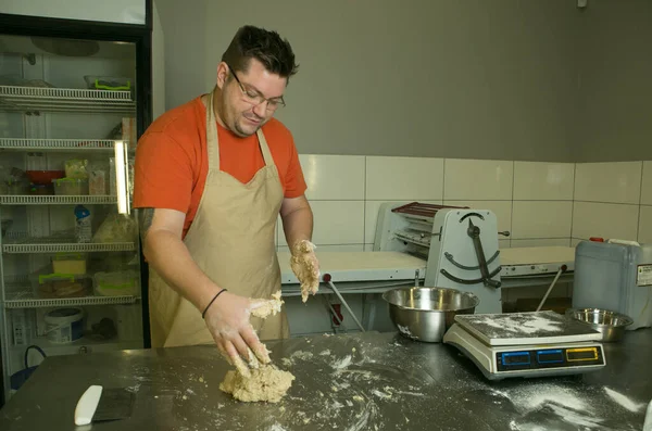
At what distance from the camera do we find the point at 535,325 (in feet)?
4.64

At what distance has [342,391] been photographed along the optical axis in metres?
1.23

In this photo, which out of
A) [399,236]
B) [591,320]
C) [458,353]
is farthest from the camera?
[399,236]

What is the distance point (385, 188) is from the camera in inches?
126

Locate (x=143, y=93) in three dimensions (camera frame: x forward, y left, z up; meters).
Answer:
(2.35, 0.91, 0.61)

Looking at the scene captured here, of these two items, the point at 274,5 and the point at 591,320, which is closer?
the point at 591,320

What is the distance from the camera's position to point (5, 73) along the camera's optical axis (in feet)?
8.57

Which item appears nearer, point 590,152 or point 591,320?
point 591,320

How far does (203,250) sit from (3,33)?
1.55 meters

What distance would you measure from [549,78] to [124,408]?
3610 mm

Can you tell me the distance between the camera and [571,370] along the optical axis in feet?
4.23

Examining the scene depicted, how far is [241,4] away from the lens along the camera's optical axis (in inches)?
115

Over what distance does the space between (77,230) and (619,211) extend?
3.45 metres

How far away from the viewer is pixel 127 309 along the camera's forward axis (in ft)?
9.15

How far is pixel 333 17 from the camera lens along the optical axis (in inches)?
120

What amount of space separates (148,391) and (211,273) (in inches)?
20.5

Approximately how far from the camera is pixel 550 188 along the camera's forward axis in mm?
3627

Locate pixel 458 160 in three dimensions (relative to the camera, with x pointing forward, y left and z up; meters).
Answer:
(3.37, -0.94, 0.40)

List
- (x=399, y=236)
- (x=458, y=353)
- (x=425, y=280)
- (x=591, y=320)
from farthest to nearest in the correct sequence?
(x=399, y=236)
(x=425, y=280)
(x=591, y=320)
(x=458, y=353)

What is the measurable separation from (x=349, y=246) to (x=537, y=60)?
6.61 feet

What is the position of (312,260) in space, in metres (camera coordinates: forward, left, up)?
(1.48, 0.04, -0.14)

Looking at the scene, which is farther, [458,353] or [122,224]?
[122,224]

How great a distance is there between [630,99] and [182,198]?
3.12m
